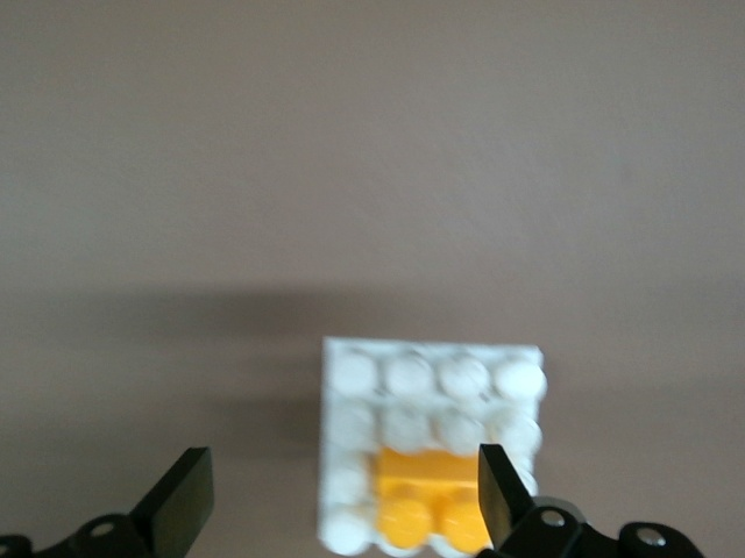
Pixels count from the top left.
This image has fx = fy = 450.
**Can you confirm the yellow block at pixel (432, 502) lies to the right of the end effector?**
yes

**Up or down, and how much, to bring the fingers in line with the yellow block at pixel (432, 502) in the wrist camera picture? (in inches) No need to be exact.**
Looks like 2 inches down.

